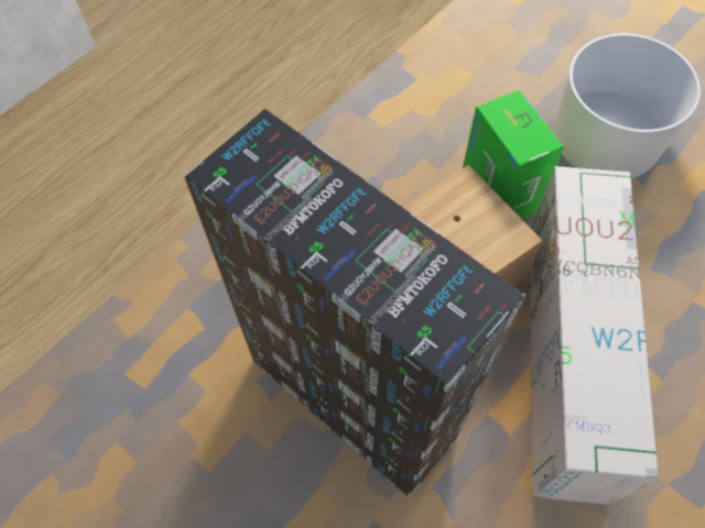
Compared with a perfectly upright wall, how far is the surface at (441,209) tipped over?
90°.
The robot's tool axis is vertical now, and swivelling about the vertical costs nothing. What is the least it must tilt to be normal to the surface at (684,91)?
88°.
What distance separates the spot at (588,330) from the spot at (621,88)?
30.0 cm.
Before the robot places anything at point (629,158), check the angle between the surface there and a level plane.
87°.
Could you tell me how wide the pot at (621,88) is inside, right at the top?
10.1 cm.
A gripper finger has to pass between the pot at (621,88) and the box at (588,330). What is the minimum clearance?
5.6 cm.
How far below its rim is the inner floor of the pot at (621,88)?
6.7 cm.
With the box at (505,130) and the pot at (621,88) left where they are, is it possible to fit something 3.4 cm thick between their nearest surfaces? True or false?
True.
